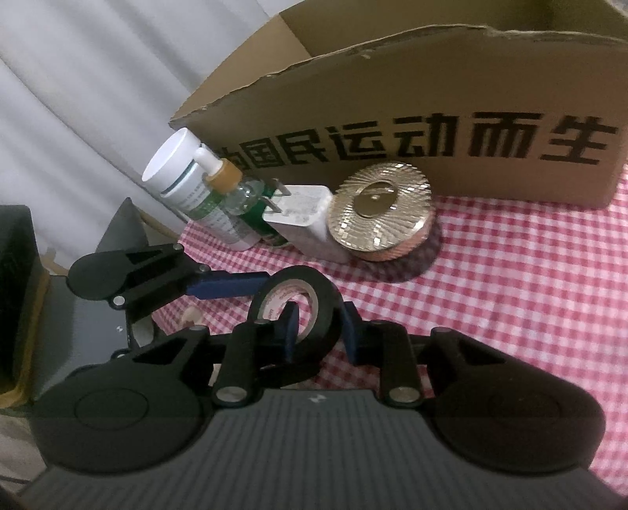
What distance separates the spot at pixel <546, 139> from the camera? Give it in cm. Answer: 9.7 centimetres
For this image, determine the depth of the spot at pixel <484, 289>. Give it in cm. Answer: 13.4 centimetres
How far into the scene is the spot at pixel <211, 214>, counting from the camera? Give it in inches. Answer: 8.2 inches
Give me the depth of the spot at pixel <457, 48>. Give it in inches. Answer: 3.2 inches
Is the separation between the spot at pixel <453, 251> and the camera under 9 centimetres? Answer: no
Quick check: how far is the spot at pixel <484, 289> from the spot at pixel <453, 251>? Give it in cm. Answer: 2.9 centimetres
